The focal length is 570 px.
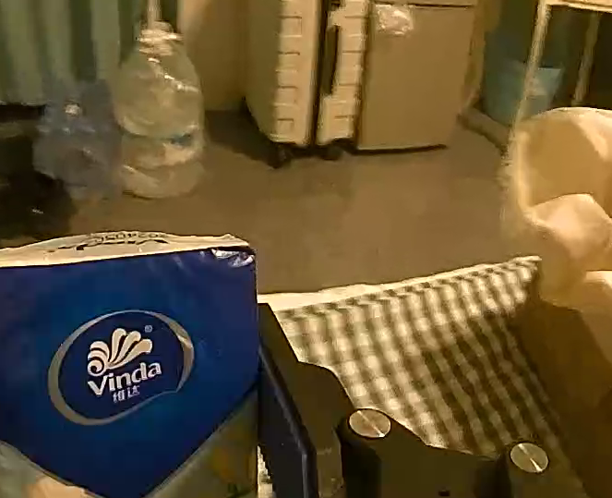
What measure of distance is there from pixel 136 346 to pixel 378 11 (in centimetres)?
161.7

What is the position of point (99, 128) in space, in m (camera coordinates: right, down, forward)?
(-0.541, -0.317, 1.406)

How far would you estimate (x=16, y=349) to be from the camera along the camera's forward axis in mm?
84

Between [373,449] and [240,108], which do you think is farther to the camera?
[240,108]

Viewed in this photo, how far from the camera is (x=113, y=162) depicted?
4.763 ft

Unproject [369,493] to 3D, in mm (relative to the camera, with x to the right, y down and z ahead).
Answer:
(11, 34, 75)

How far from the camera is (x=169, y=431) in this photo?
94mm

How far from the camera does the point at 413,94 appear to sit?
175.5 cm

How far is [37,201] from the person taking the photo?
4.444 ft

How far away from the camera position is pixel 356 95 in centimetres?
170.0

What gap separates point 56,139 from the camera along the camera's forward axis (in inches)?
54.40

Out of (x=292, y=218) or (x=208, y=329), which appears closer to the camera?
(x=208, y=329)

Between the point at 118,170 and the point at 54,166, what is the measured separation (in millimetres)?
176

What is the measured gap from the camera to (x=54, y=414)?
0.09m

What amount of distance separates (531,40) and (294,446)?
2.04 meters

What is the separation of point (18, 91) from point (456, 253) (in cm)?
154.3

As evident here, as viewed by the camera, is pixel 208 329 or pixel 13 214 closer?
pixel 208 329

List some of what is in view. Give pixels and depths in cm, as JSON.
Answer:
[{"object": "blue Vinda tissue pack", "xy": [112, 397], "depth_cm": 9.0}]
